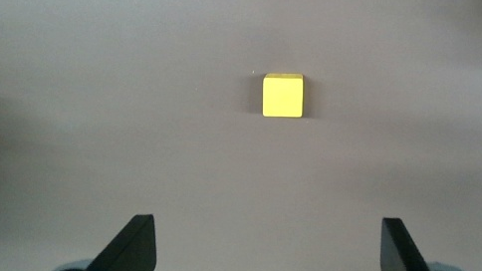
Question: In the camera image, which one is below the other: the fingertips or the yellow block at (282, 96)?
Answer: the fingertips

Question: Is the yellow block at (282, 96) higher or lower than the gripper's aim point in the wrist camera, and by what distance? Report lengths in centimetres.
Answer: 1.1 cm up

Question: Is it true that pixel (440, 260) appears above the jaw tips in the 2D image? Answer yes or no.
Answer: no

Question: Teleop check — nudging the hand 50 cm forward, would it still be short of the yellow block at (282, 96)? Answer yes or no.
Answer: no

